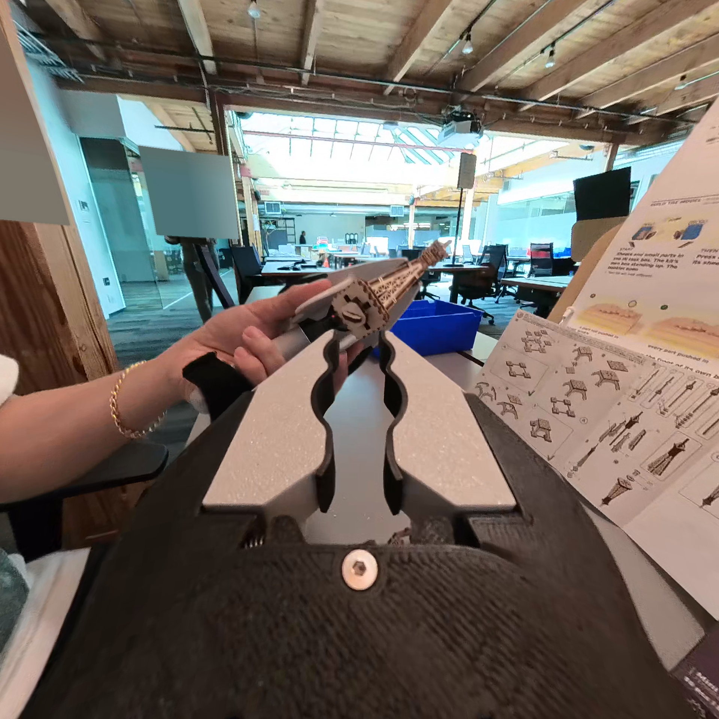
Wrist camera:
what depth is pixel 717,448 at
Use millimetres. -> 268 millimetres.
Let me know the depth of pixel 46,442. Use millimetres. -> 247 millimetres.
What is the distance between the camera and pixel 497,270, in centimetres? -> 384.0 centimetres.
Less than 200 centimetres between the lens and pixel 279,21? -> No.
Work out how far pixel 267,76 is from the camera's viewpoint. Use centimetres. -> 429.5 centimetres.
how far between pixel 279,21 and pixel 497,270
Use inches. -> 153.9 inches.
